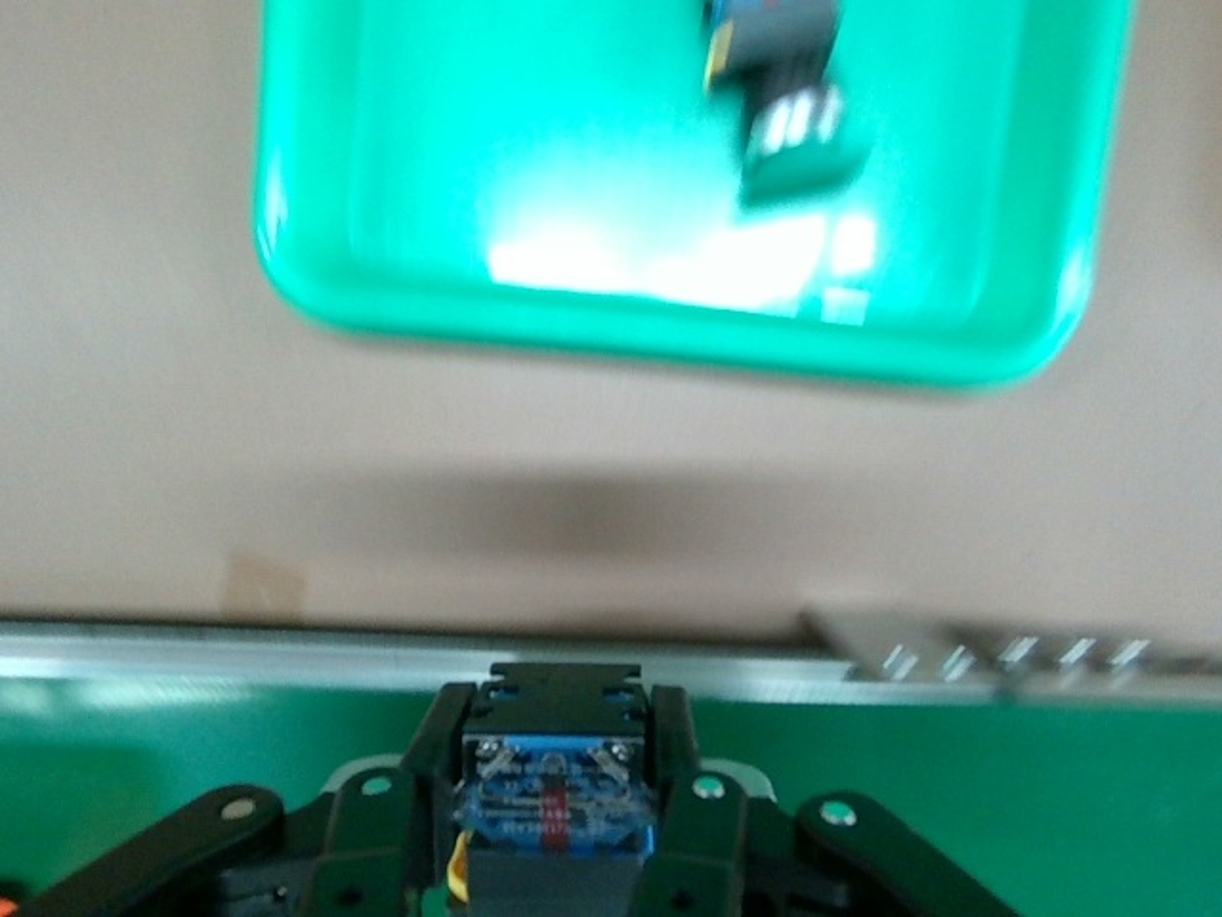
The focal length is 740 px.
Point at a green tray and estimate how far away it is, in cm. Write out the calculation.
Position in the image: (489, 170)
Edge pixels: (256, 192), (1100, 192)
Size in the image = 1100 - 256 = 844 px
Actual size ~ 25.2 cm
Depth = focal length * actual size / size in the image = 740 * 25.2 / 844 = 22.1 cm
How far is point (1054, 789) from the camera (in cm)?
18.9
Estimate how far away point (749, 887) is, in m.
0.10
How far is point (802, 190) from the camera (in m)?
0.24
